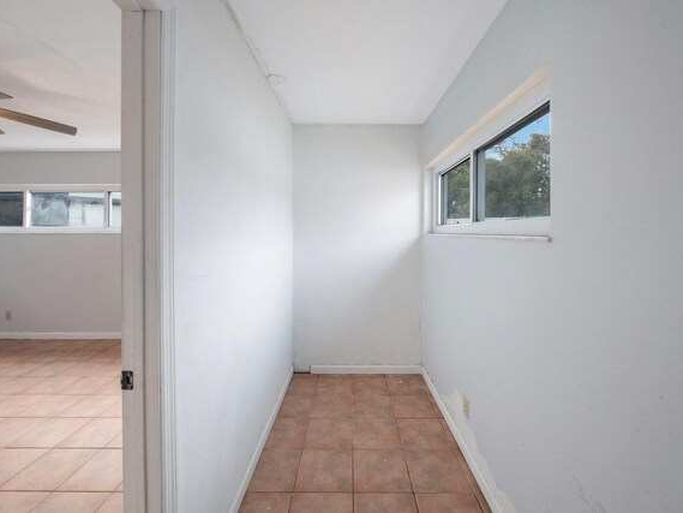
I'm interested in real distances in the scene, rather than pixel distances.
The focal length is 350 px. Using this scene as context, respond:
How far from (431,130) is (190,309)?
2526 mm

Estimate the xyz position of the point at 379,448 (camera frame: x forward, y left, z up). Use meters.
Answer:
(2.18, -0.24, -1.20)

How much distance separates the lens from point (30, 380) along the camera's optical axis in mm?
3205

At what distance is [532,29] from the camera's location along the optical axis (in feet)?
4.37

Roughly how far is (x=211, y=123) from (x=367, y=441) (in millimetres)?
2049

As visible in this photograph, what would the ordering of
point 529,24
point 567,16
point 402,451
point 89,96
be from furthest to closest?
point 89,96
point 402,451
point 529,24
point 567,16

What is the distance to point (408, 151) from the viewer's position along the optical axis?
3.30m

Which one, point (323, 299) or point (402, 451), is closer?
point (402, 451)

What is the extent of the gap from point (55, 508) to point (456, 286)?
246 centimetres

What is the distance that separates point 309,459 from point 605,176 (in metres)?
2.04

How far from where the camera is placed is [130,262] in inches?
40.8

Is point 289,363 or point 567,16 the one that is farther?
point 289,363

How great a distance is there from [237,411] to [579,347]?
1.48 metres

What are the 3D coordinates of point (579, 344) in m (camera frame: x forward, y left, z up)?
(1.06, -0.72, -0.27)

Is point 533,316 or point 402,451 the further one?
point 402,451

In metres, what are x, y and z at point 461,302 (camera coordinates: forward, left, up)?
(2.20, -0.76, -0.29)

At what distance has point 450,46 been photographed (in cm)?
193

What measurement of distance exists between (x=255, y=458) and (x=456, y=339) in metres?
1.43

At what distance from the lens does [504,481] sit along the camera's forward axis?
1.57 meters

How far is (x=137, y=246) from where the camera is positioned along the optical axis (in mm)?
1035

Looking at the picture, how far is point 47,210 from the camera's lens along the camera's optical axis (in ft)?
15.0

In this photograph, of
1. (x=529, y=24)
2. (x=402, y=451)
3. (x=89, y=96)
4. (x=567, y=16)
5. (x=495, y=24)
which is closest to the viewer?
(x=567, y=16)

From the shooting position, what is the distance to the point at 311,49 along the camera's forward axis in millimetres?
1978
